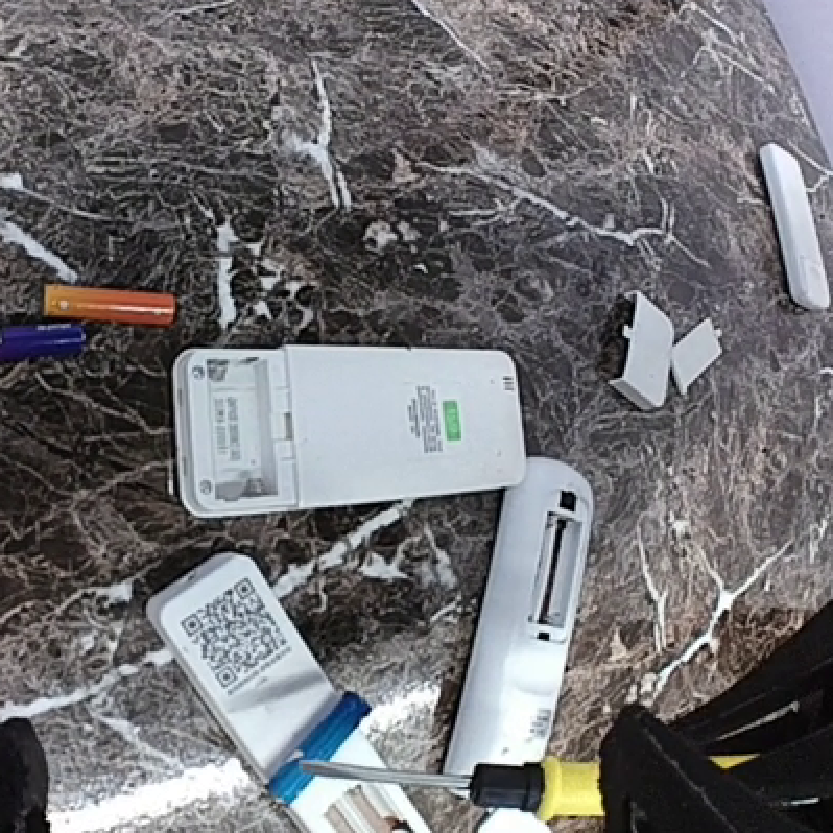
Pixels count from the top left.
In the wrist camera image, does the purple battery @ x=5, y=345 need to be moved right or left to be at the yellow-handled screwdriver @ x=552, y=786?

right

To line up with the orange battery @ x=65, y=303, should the gripper head left or head right?

left

In this photo, which way must the yellow-handled screwdriver @ x=552, y=786 travel vertically to reach the orange battery @ x=65, y=303: up or down?

up

